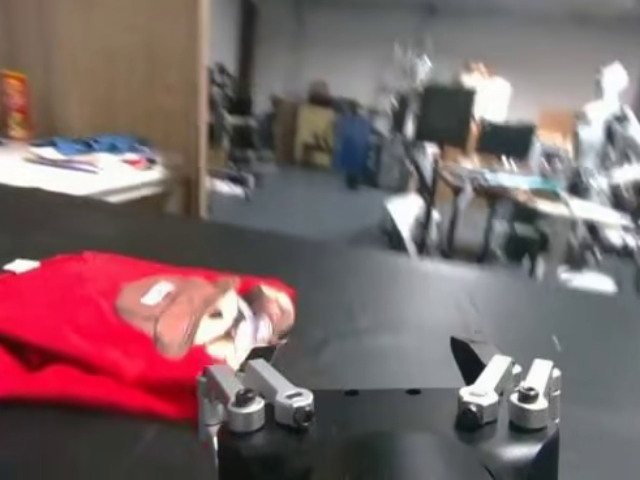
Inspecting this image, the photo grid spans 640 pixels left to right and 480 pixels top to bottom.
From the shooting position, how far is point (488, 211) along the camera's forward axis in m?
2.268

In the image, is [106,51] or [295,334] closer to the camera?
[295,334]

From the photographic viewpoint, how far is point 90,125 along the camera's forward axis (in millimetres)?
1619

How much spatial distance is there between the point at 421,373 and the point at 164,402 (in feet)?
0.772

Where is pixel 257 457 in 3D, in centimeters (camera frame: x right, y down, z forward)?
(-2.0, 6.9, 13.7)

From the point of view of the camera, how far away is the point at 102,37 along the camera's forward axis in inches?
59.58

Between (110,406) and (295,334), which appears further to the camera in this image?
(295,334)

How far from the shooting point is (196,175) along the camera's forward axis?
1.341m

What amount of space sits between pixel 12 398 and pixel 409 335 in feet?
1.206

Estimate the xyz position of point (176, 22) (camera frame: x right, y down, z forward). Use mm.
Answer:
(-470, -716, 1459)

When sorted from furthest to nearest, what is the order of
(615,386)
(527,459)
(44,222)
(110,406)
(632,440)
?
1. (44,222)
2. (615,386)
3. (632,440)
4. (110,406)
5. (527,459)

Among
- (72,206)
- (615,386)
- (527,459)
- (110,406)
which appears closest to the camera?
(527,459)

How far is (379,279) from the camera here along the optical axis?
67.1 cm

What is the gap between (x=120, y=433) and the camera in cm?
28.8

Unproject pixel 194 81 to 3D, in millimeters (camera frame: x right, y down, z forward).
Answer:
(-416, -530, 1479)

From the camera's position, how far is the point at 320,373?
0.389 meters

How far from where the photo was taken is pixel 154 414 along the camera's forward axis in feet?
1.010

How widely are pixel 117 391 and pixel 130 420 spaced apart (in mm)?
25

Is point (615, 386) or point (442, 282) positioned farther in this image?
point (442, 282)

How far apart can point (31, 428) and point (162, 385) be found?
7.9 cm

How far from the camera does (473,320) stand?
57.0 centimetres

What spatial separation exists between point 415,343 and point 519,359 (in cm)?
12.3

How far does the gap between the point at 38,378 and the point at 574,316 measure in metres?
0.691
